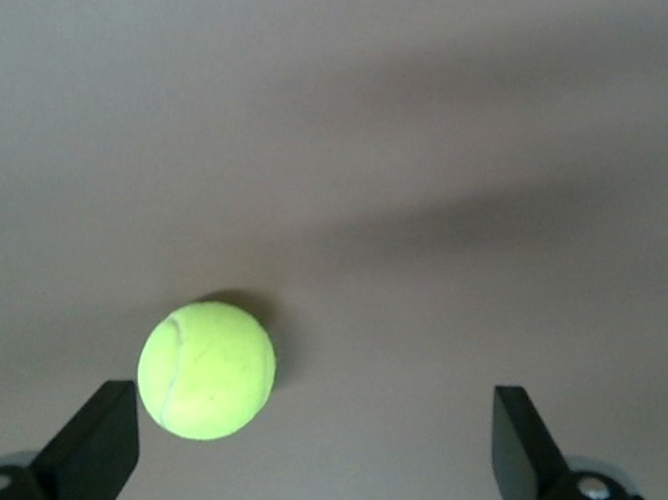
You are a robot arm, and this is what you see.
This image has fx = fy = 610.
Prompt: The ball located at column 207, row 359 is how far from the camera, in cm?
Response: about 27.9 cm

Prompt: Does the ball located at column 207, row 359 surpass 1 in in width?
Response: yes

